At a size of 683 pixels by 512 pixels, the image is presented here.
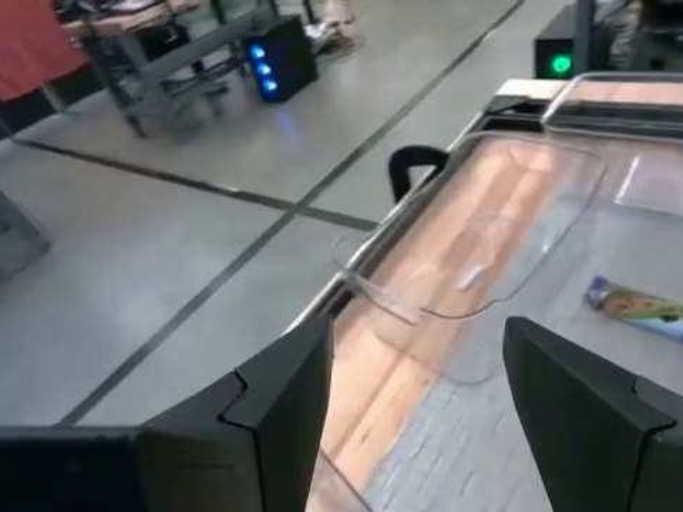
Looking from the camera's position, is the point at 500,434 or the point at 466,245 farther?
the point at 466,245

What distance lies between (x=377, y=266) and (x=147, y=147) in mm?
3609

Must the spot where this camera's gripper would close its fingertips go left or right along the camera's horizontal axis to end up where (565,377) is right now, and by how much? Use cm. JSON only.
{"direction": "right", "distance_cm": 1.8}

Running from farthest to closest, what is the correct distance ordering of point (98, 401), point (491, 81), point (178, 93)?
point (178, 93) > point (491, 81) > point (98, 401)

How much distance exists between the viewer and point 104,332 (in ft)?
6.737

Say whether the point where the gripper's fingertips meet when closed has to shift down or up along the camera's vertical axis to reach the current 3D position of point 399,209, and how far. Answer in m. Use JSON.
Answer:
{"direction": "up", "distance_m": 0.083}

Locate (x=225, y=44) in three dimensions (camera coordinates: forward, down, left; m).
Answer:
(3.724, -1.662, 0.903)

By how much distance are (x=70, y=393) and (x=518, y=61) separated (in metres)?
3.263

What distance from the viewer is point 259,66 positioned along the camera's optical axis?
11.891 ft

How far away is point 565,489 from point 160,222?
2.838 metres

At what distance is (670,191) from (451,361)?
13.74 inches

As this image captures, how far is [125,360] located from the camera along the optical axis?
1.877m

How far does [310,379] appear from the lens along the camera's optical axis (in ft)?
0.269

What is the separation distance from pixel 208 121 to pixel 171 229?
1.543 m

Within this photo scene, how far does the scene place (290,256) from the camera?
6.930ft

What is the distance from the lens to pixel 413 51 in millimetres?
3891

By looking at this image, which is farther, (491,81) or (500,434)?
(491,81)

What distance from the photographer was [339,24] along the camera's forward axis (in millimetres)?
4405

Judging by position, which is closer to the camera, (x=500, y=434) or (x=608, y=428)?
(x=608, y=428)

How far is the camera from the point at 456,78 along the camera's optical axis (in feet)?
10.555

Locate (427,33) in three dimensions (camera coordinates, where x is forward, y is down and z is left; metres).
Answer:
(4.209, -2.062, -0.800)

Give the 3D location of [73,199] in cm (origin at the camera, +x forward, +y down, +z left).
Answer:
(325.3, -37.6, 178.6)

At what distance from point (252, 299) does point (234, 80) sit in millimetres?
3202

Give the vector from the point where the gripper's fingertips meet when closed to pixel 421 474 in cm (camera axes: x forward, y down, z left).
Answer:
(25.3, 15.5, -4.4)

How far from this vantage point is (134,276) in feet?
7.659

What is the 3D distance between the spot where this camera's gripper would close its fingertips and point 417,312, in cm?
39.1

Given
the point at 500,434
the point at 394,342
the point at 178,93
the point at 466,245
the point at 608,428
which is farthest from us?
the point at 178,93
